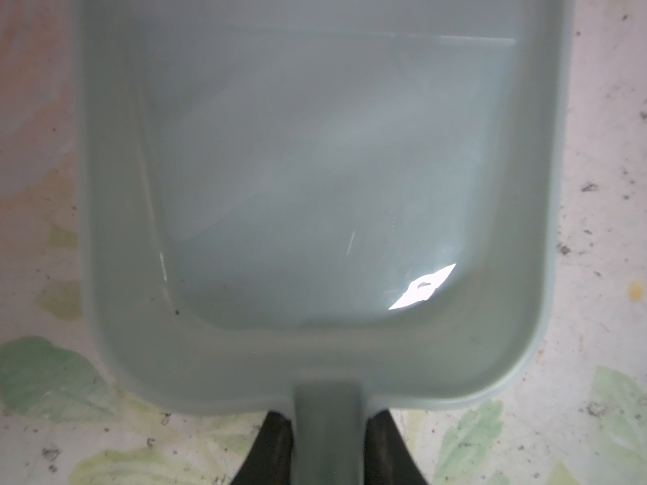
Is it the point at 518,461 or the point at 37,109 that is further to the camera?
the point at 518,461

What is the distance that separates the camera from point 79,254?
0.343 feet

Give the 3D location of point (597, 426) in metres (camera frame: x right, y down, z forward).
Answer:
(0.123, 0.077, 0.122)

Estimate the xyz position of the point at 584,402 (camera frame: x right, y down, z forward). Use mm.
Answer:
(116, 66, 121)

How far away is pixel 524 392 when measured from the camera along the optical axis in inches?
4.69

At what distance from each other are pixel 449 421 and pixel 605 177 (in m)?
0.116

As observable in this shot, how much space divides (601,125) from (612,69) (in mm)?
21

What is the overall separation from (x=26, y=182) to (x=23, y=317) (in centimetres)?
4.8

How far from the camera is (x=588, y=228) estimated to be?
112mm

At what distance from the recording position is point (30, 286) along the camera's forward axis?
4.14 inches

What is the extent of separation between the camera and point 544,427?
0.398 ft

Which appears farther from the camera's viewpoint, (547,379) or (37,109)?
(547,379)

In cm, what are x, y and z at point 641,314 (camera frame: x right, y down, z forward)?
(13.9, 2.9, 11.7)

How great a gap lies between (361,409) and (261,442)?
2.8 cm

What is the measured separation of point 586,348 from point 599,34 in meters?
0.121

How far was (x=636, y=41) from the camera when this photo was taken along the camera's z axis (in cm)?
10.4

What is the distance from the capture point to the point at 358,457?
7.2 centimetres

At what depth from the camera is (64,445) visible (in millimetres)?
113

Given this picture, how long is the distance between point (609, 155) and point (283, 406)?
0.152 m

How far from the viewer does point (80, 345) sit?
0.108 metres
